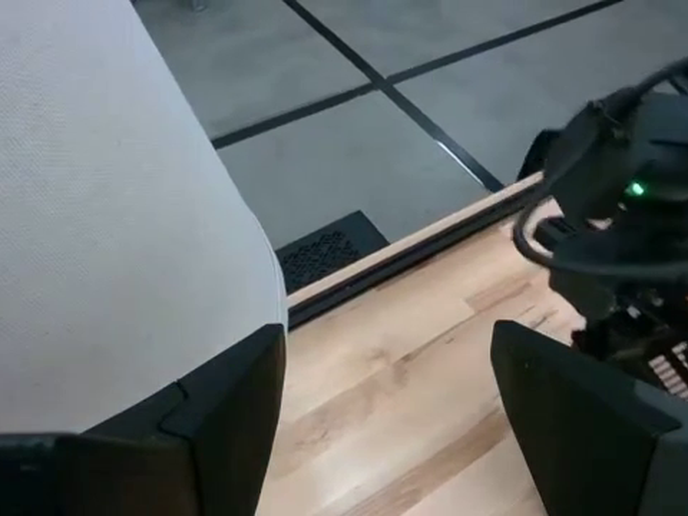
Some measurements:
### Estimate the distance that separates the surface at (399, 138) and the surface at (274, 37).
Approximately 105.8 cm.

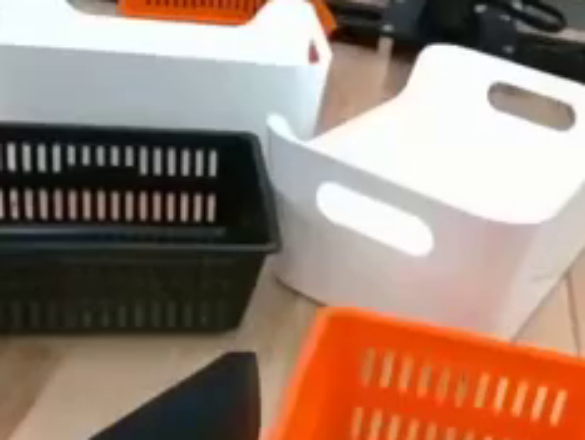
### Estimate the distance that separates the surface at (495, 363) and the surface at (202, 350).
Approximately 13.0 cm.

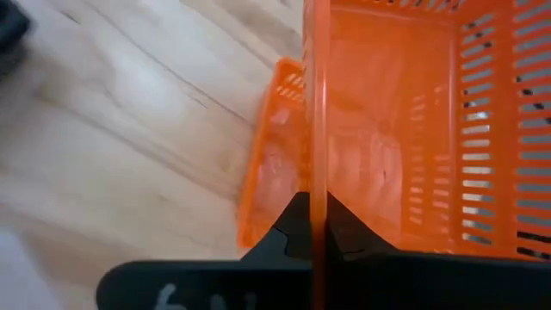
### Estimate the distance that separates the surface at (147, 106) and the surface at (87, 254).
Approximately 13.1 cm.

